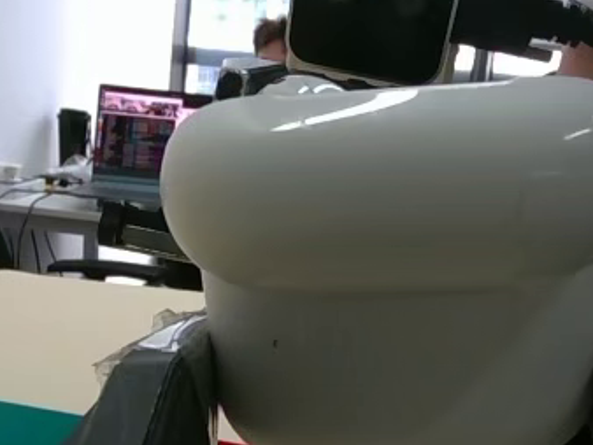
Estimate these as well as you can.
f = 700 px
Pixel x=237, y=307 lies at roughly 0.087 m from the camera.
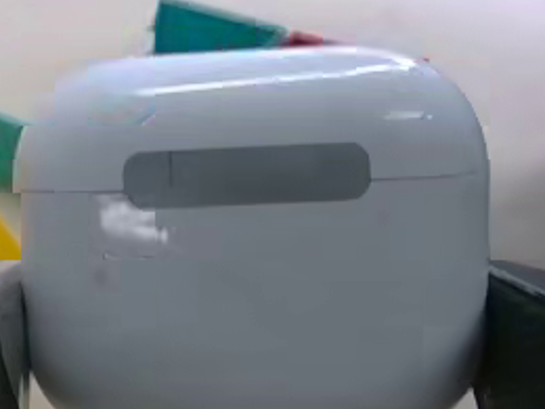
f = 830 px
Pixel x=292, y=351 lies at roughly 0.091 m from the camera.
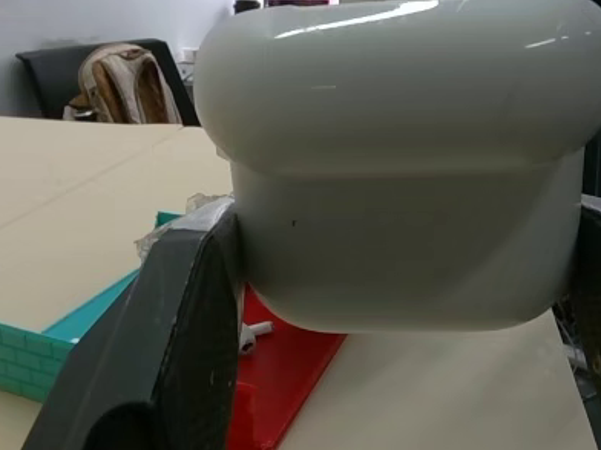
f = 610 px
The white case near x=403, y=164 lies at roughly 0.078 m from the camera.
